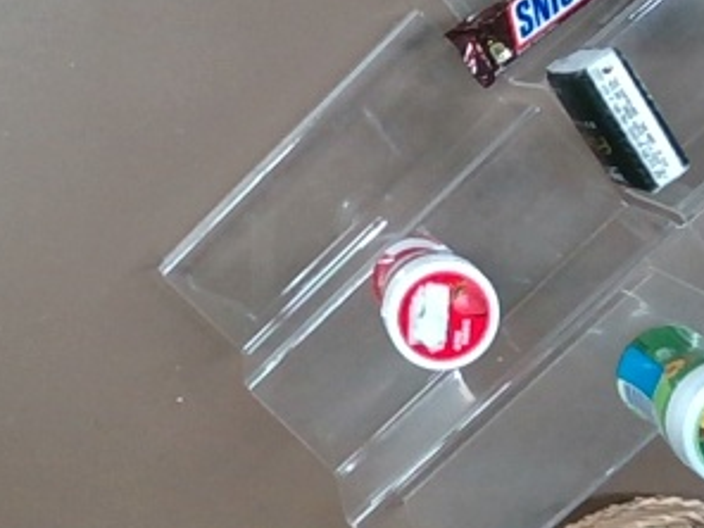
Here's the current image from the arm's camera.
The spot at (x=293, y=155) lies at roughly 58.5 centimeters from the camera.
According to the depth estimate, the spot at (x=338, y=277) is 59.9 centimeters from the camera.
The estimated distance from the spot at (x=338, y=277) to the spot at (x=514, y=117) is 14.7 centimeters.
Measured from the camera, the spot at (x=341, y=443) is 60.5 centimeters away.
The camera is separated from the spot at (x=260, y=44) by 57.4 centimeters.
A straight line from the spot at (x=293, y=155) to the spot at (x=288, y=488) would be 22.1 centimeters long.
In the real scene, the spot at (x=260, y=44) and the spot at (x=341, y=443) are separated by 25.6 centimeters, point to point.
